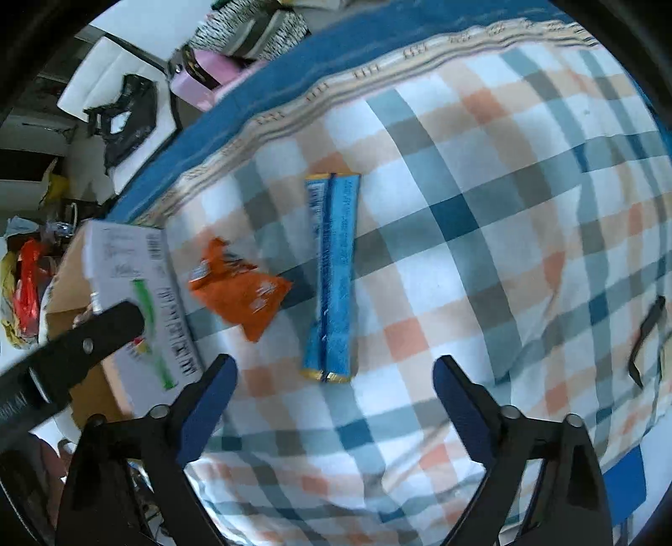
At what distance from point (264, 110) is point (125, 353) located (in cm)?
26.5

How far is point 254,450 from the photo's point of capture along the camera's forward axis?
9.67 inches

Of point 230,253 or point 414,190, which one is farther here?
point 230,253

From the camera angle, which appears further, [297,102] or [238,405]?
[238,405]

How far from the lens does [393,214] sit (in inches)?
7.48

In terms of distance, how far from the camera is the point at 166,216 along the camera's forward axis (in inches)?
10.19

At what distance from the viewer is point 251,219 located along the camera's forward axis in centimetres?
22.4

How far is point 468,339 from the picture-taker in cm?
17.9

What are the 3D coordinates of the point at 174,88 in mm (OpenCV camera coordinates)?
(-567, -694, 584)

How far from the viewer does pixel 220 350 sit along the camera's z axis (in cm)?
24.6

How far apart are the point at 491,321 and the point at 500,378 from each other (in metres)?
0.053

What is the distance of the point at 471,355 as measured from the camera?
179 mm

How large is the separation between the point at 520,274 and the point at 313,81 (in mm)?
253

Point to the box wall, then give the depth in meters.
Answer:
(139, 294), 0.202 meters

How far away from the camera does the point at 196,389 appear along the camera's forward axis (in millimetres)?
77

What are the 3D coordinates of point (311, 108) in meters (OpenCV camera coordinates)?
(-0.021, -0.162, 0.198)

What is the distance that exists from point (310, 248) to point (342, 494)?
27.3 cm
